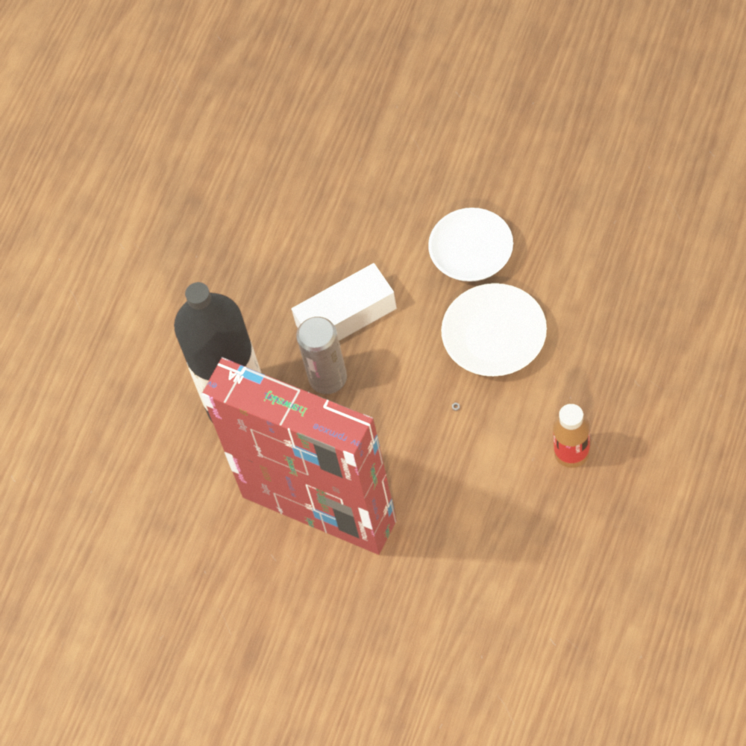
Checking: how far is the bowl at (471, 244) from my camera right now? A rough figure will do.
2.7 metres.
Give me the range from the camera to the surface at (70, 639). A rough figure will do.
2.5 metres.
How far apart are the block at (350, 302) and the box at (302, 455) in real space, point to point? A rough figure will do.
0.4 metres.
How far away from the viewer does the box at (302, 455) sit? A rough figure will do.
2.3 metres.
